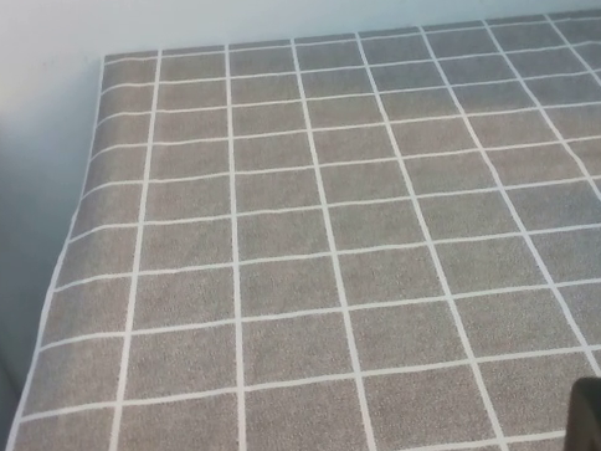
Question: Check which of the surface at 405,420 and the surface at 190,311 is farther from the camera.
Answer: the surface at 190,311

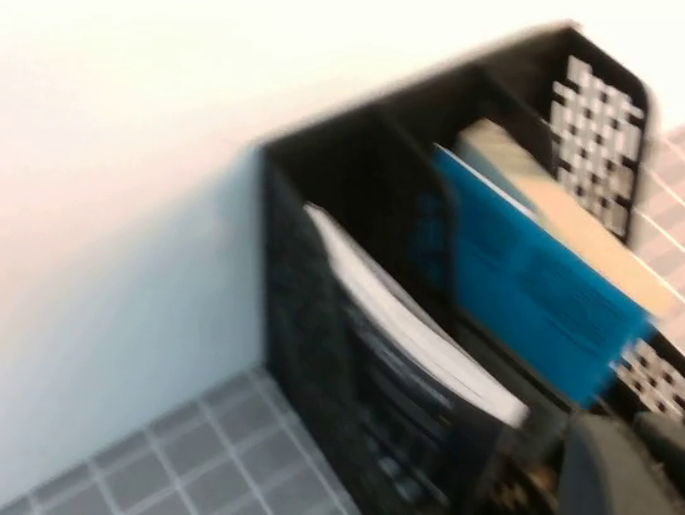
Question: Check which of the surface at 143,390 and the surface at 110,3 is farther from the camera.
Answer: the surface at 143,390

